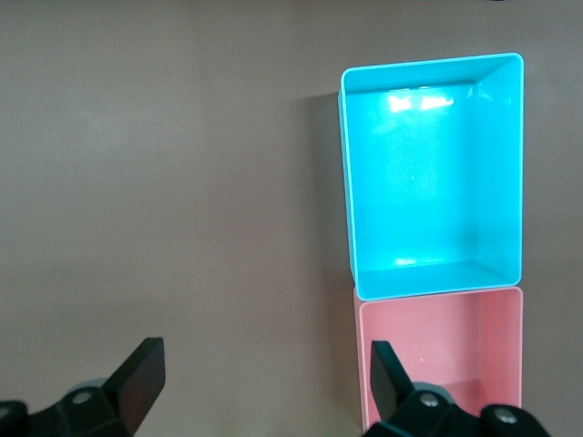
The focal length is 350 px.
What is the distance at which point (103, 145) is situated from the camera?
22.18 inches

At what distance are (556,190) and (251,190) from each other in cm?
50.8

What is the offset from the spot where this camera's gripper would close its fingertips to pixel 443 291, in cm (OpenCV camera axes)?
(22.7, 4.4, 34.4)

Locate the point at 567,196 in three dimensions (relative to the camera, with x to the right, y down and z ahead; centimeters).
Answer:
(45.9, -4.0, 58.6)

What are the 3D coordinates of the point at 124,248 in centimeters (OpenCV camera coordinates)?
(-28.5, 4.9, 59.0)

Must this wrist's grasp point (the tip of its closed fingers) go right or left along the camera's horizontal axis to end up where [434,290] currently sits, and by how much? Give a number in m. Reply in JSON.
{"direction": "right", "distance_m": 0.214}

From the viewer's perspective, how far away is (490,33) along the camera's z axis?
1.791ft

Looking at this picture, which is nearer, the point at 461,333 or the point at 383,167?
the point at 383,167

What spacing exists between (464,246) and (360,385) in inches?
12.08

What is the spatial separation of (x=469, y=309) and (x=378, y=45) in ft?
1.534

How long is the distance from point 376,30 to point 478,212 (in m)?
0.337

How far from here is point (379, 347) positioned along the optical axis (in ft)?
0.453

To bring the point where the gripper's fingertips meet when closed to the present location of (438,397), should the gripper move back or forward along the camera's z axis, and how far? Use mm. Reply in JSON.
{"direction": "back", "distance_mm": 59}

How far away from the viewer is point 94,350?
2.021 ft

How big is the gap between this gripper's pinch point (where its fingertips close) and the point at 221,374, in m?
0.525

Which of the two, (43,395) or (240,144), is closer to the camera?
(240,144)

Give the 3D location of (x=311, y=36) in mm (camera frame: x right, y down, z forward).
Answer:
(28, -284, 543)

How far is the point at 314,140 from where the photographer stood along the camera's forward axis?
56.8 centimetres

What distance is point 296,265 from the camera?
0.598 meters

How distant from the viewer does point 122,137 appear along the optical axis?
1.844ft

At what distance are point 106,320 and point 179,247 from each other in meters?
0.187

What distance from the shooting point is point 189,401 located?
63.4cm

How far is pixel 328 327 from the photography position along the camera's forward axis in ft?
2.020

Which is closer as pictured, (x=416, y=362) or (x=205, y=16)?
(x=205, y=16)

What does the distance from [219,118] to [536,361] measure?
700mm
